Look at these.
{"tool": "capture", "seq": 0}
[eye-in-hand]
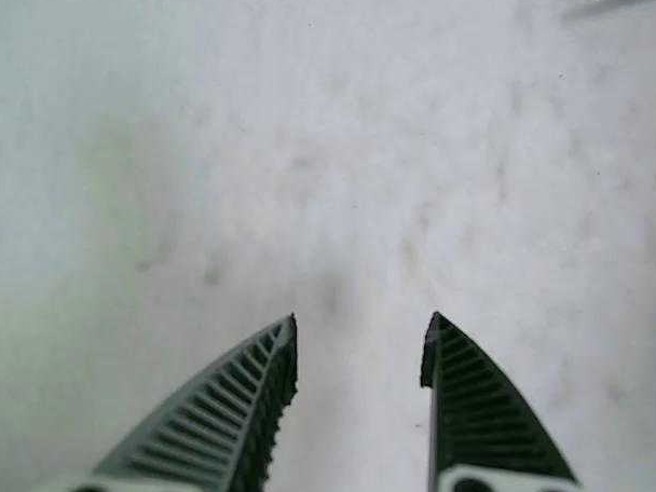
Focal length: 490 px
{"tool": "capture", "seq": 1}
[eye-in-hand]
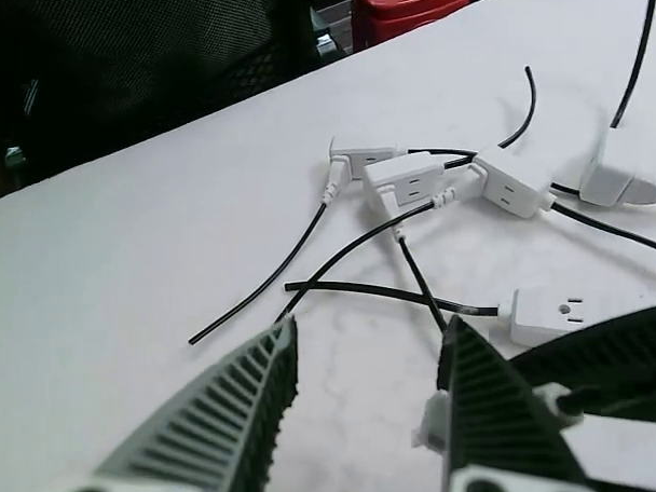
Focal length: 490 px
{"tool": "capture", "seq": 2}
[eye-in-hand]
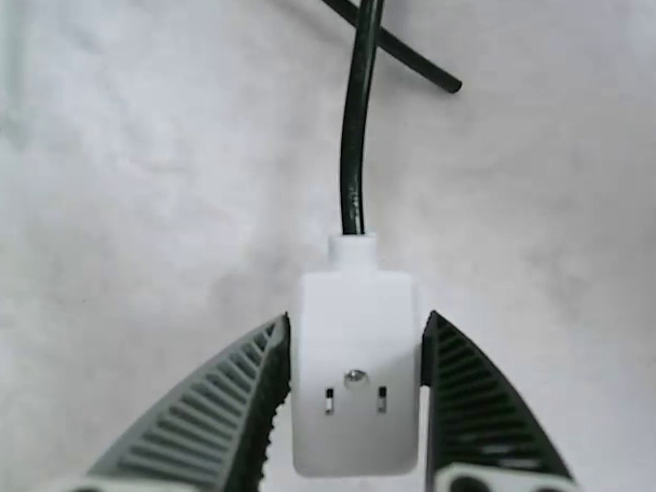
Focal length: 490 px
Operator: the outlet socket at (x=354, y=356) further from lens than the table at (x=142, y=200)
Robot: No.
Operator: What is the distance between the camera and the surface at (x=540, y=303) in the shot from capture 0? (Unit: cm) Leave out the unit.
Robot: 14.2
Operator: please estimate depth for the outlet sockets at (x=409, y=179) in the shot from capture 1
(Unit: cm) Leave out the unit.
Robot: 29.6
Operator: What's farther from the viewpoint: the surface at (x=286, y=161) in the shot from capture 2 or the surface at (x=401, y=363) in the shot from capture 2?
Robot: surface at (x=286, y=161) in the shot from capture 2
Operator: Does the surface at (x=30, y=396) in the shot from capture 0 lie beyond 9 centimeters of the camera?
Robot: Yes.
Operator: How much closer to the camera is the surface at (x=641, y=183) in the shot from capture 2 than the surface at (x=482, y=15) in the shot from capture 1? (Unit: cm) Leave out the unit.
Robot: 24.7
